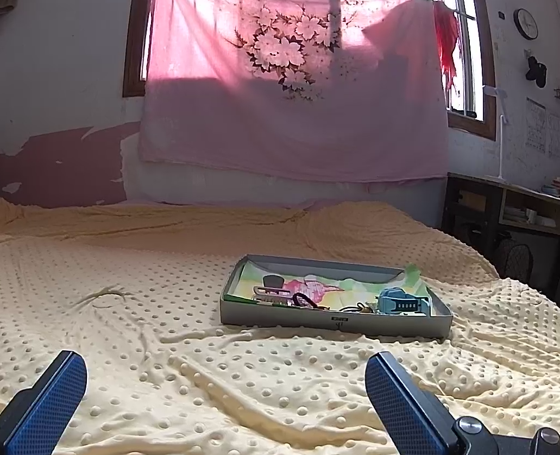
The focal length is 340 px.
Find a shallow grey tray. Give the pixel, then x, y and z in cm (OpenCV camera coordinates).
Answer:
(335, 320), at (7.7, 12.2, 43.5)

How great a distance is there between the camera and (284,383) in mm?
319

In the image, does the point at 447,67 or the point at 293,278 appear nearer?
the point at 293,278

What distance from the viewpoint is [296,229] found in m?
1.203

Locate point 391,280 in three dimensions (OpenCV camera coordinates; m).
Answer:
(0.237, 0.105, 0.670)

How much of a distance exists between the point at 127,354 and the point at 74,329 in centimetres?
9.4

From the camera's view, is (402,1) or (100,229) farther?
(402,1)

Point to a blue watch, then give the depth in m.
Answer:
(403, 302), 0.470 m

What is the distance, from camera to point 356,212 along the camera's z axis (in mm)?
1193

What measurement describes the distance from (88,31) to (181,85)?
1.828 feet

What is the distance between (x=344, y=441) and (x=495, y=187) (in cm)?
118.4

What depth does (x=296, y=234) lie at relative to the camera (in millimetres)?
1172

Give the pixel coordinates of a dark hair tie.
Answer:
(305, 299)

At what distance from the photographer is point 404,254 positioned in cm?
85.0

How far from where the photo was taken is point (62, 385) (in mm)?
78

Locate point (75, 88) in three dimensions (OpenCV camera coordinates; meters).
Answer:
(-0.885, -0.662, 1.213)

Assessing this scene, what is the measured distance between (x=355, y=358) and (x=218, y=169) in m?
1.114

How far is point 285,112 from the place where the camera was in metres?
1.322

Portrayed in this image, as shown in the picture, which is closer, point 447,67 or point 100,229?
point 100,229

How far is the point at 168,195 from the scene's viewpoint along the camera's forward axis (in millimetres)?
1362

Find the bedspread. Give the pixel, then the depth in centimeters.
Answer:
[69,316], 39.9 centimeters
